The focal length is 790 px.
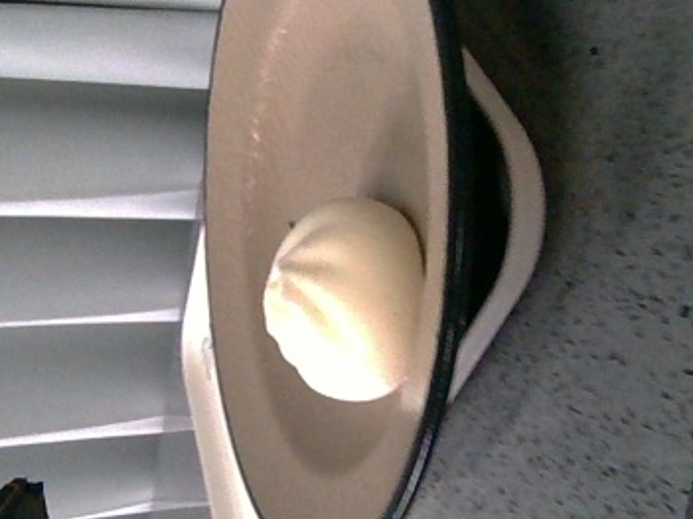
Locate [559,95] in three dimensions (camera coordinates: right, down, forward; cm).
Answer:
(5.3, -4.0, 20.4)

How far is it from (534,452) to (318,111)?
0.144m

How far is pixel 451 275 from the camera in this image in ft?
0.512

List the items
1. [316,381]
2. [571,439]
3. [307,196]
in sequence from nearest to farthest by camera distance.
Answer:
1. [571,439]
2. [316,381]
3. [307,196]

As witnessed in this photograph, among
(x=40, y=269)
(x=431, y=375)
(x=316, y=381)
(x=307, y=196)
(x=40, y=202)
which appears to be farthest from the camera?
(x=40, y=269)

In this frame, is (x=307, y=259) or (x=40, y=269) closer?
(x=307, y=259)

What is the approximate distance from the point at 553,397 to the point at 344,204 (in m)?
0.076

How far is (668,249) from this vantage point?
171 millimetres

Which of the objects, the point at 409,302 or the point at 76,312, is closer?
the point at 409,302

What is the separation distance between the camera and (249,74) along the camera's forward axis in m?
0.320

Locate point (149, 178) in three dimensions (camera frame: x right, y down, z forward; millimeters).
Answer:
(-146, -59, 577)

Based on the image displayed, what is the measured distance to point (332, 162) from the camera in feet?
0.918

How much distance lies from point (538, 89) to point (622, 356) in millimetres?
73

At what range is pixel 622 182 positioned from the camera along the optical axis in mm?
183

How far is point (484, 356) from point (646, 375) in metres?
0.064

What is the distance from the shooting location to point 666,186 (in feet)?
0.561

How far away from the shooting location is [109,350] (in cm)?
73.7

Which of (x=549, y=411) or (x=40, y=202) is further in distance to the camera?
(x=40, y=202)

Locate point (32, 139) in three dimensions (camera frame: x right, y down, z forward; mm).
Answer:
(-221, -85, 545)

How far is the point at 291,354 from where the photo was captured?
0.718ft

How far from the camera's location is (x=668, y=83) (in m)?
0.171

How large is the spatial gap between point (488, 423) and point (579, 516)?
1.70 inches

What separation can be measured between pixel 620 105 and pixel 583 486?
0.090 m
